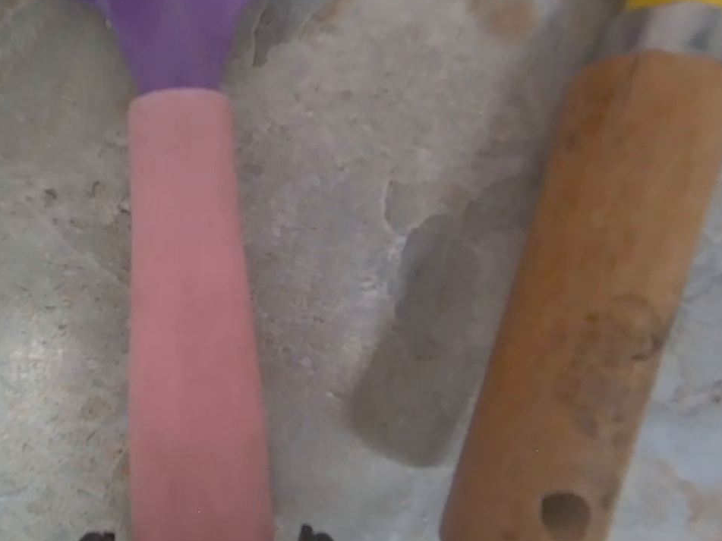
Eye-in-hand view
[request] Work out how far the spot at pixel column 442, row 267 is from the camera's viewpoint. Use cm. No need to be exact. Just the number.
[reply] 11
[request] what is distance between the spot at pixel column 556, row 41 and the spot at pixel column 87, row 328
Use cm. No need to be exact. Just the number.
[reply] 10
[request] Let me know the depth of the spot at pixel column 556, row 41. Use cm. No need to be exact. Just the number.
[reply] 10
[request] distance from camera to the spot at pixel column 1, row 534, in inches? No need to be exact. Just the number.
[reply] 4
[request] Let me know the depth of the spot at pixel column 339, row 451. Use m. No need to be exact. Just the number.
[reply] 0.11
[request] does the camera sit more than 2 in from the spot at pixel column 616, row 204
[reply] Yes.
